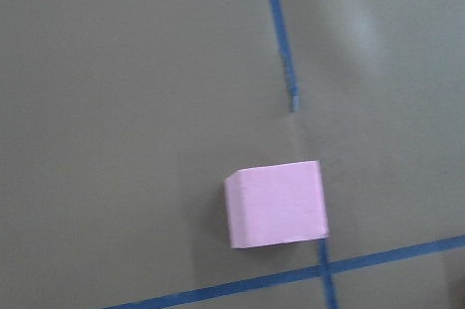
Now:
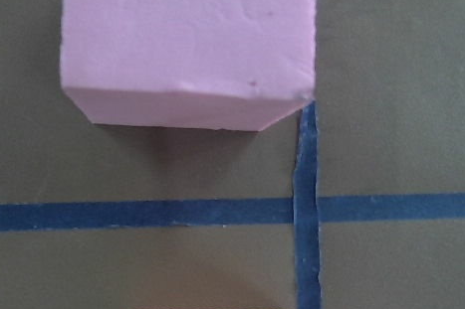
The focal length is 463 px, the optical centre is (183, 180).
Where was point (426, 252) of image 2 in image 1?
[264, 304]
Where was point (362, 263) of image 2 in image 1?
out of view
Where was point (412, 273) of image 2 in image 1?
out of view
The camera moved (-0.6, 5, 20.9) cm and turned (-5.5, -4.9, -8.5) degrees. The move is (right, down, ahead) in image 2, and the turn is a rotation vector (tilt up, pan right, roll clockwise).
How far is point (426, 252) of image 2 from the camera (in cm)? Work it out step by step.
Same point in image 1: (264, 304)
Lens distortion: small
With the camera's turn undone = (264, 304) rotated by (5.5, 4.9, 8.5) degrees = (287, 273)
Shift in x = 287 − 426 = -139 px
Pixels from centre = 287 − 183 = 104 px
Depth = (focal length × move right − pixels from centre × move ahead) ÷ shift = (463 × (-0.6) − 104 × 20.9) ÷ (-139) = (-277.8 − 2173.6) ÷ (-139) = -2451.4 ÷ (-139) = 17.6 cm
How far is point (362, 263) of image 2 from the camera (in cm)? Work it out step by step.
Same point in image 1: out of view, so can't triangulate
Depth by eye ≈ 17.4 cm
